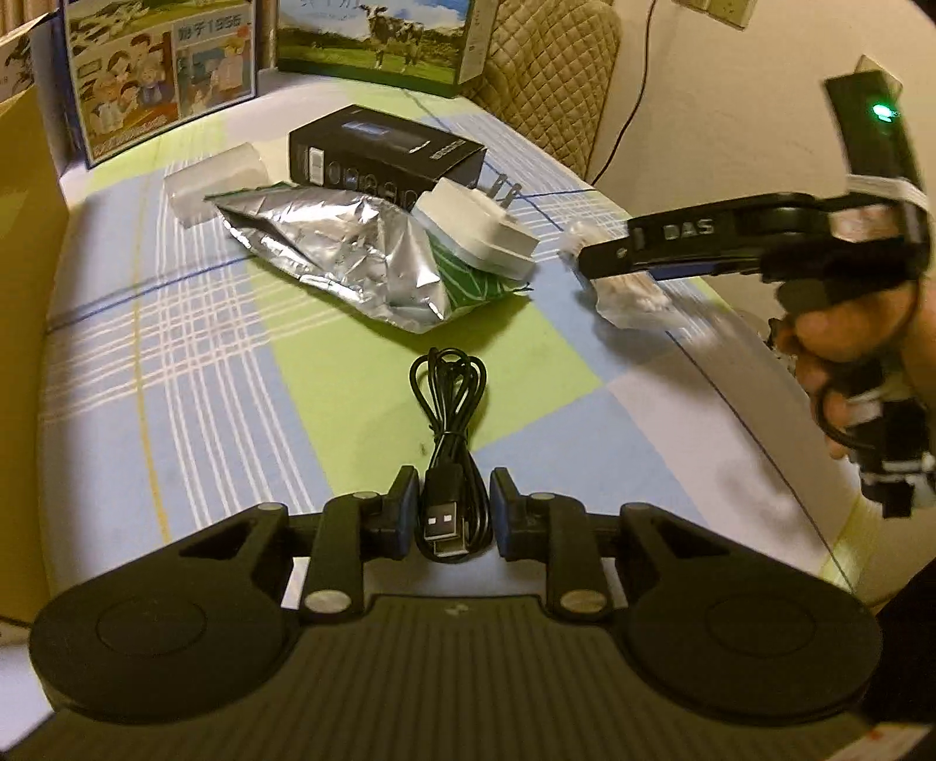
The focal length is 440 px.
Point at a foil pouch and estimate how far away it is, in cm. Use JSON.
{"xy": [349, 244], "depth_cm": 22.0}
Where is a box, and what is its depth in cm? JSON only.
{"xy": [430, 45], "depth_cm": 41.3}
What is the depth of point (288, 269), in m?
0.229
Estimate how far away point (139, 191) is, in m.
0.276
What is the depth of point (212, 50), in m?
0.317
